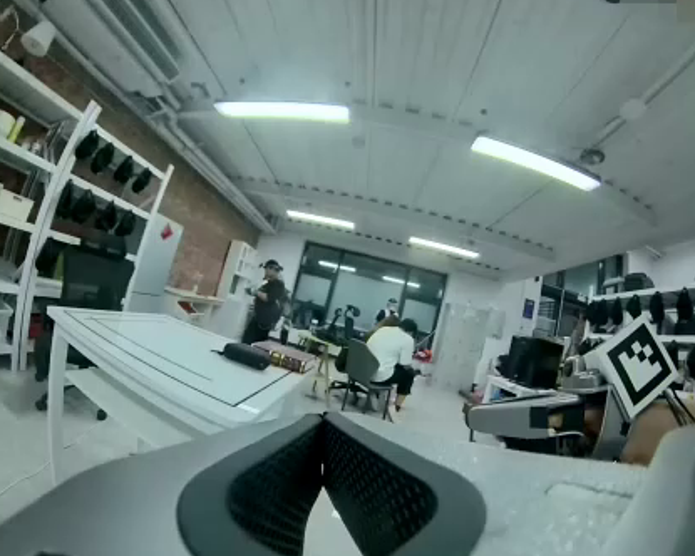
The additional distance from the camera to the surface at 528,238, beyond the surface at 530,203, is 0.71 m.
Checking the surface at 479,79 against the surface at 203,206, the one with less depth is the surface at 479,79.
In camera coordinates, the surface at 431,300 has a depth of 4.09 m.
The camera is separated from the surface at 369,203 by 3.65 m.
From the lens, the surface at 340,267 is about 4.16 m away.
